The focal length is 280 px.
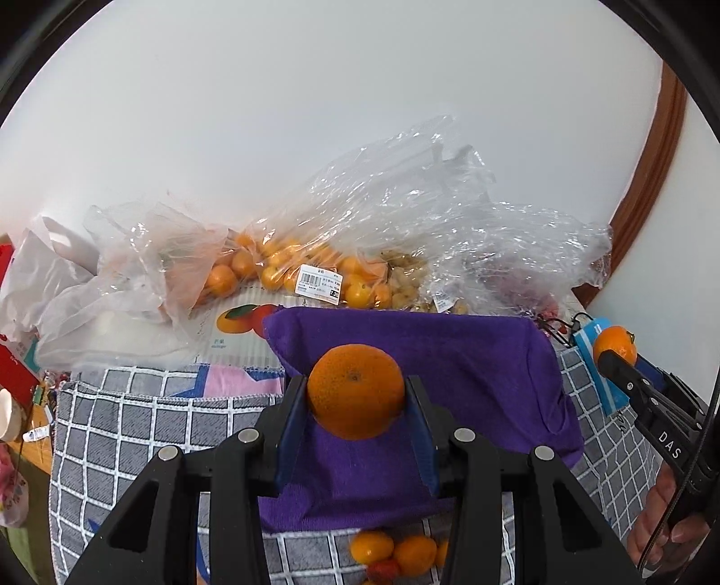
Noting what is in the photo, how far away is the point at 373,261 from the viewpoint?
1.144ft

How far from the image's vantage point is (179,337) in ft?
0.88

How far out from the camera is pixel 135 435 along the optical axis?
0.19 meters

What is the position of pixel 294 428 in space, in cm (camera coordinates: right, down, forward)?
(-2.1, 3.9, 8.6)

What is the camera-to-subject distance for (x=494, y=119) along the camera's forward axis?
27.4 cm

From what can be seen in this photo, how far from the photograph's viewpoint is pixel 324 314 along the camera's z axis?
285mm

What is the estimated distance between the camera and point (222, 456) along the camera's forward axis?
6.3 centimetres

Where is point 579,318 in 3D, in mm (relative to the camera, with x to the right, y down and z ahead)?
(461, 12, 431)

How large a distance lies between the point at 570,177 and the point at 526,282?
261mm

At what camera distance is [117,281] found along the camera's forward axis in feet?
0.53

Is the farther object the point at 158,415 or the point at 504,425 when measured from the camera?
the point at 504,425

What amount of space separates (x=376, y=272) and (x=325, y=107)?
217 millimetres

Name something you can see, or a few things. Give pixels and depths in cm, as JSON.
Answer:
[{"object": "purple cloth", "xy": [432, 356], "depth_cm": 31.0}, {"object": "mandarin", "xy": [356, 390], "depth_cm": 10.1}, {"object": "grey checked tablecloth", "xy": [135, 432], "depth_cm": 18.8}]

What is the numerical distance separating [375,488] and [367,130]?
384 millimetres

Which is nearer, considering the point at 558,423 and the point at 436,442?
the point at 436,442

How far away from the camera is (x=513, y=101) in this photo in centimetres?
24.9

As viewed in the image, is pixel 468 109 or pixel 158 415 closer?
pixel 158 415

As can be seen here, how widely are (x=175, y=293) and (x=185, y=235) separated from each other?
62mm
